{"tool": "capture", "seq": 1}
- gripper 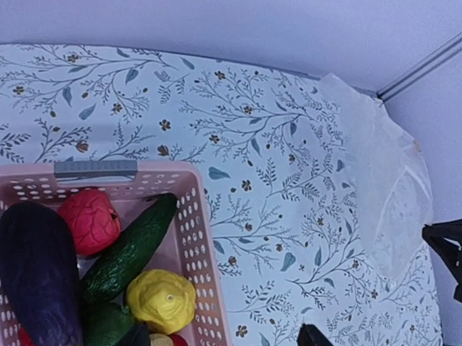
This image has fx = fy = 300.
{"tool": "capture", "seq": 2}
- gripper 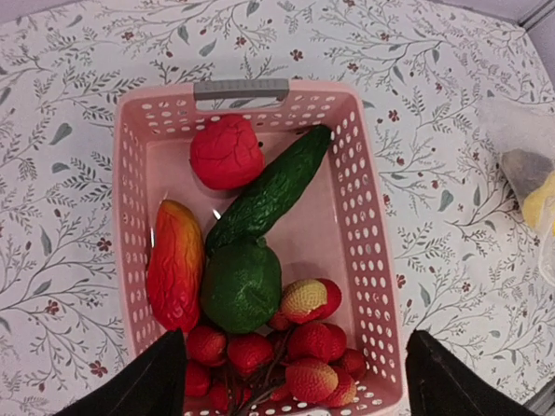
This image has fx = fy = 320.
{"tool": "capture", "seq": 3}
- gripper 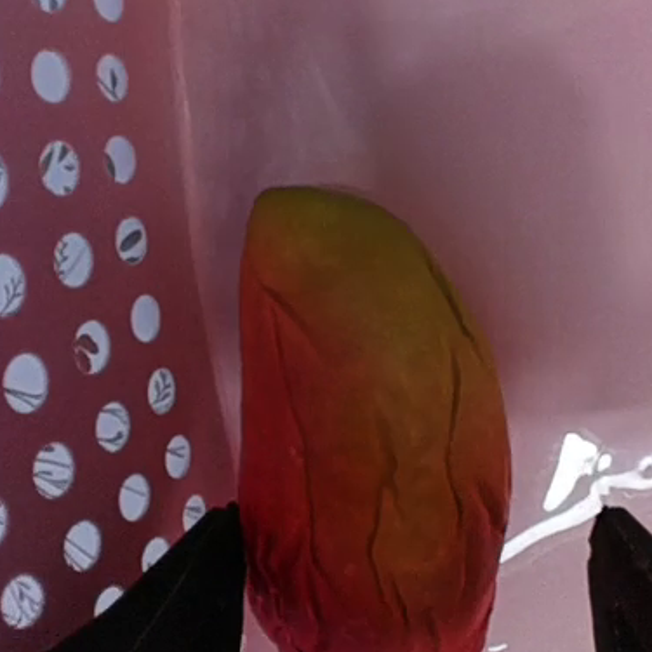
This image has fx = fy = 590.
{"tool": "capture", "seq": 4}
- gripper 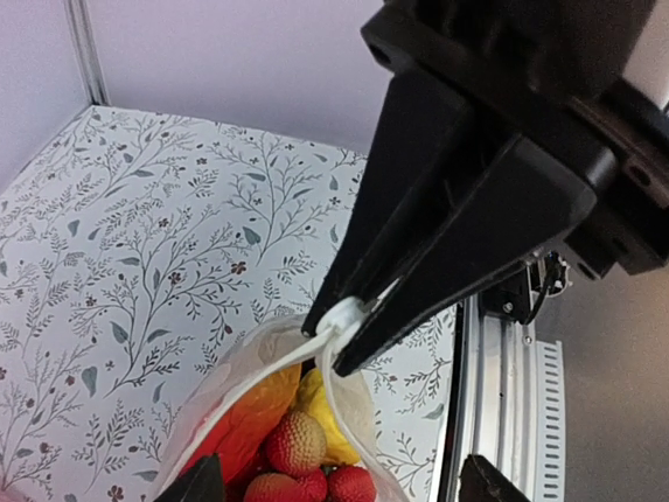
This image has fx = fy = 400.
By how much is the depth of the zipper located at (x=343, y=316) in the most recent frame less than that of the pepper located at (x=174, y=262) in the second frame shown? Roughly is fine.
5 in
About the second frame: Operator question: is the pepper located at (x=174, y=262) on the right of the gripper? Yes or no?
No
